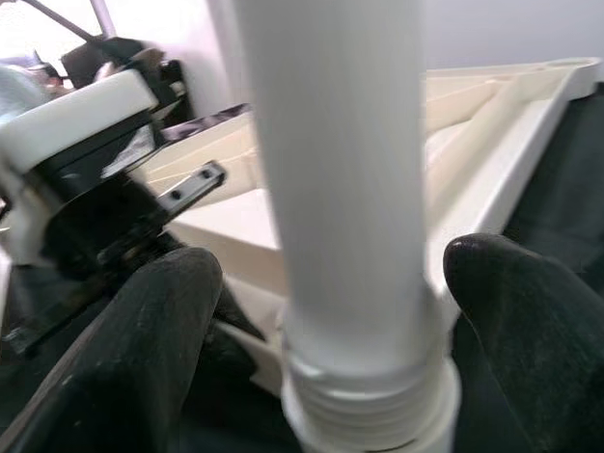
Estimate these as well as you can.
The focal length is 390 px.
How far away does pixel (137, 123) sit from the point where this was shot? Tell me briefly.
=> 13.3 cm.
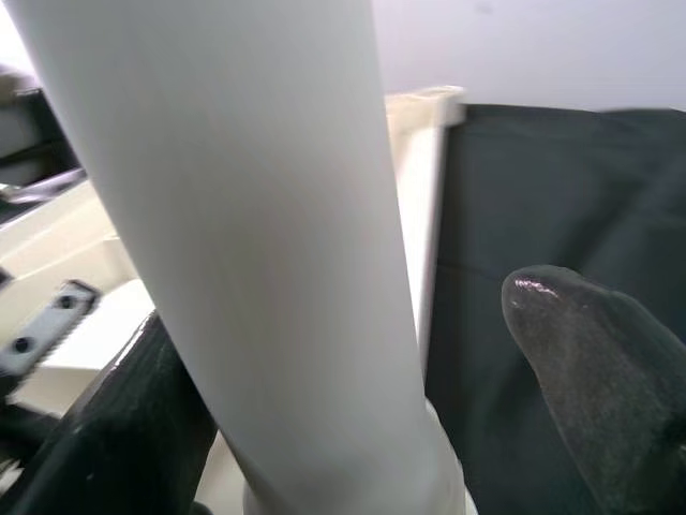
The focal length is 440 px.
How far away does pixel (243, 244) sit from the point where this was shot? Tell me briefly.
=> 5.8 cm.
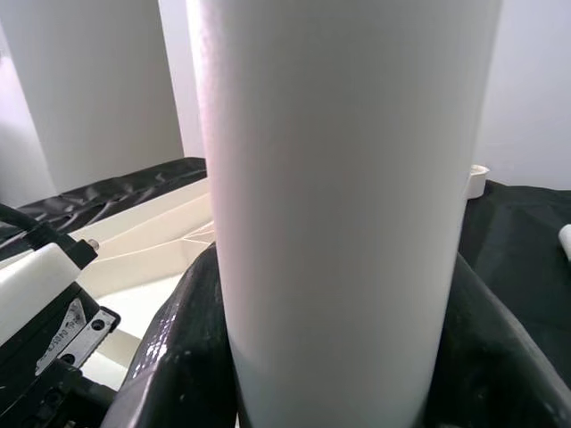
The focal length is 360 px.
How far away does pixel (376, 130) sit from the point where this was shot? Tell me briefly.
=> 5.7 cm.
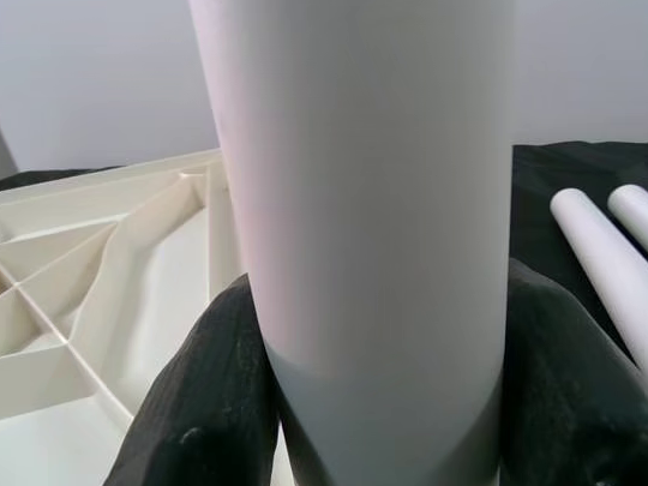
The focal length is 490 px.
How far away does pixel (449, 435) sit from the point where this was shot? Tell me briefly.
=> 6.4 cm.
